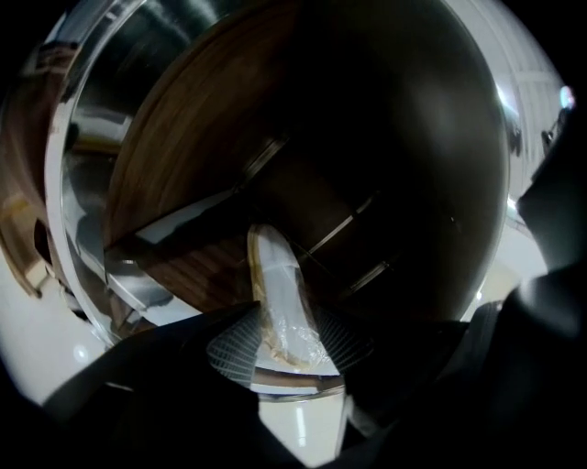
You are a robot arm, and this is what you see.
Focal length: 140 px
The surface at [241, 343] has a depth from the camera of 7.1 cm.
